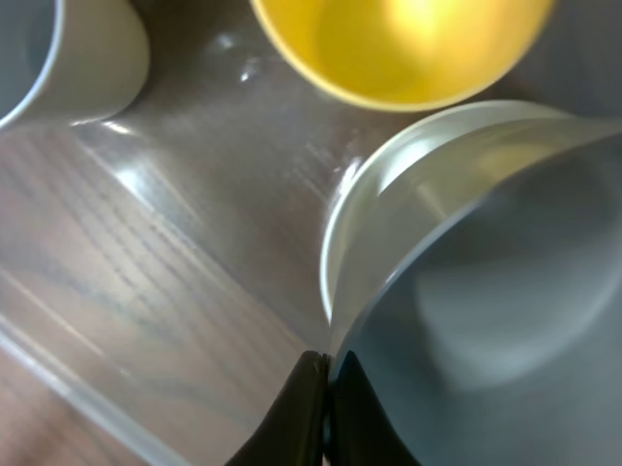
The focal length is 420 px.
The nearer to the camera, of point <154, 284> and point <369, 45>, is point <369, 45>.
Measured from the camera, the closer of point <345, 113> and point <217, 425> is point <345, 113>.
The distance from the camera to point <20, 82> is eighteen centimetres.
Measured from the camera, point <285, 432> is six centimetres away.
Point <449, 57> is at a depth of seventeen centimetres.
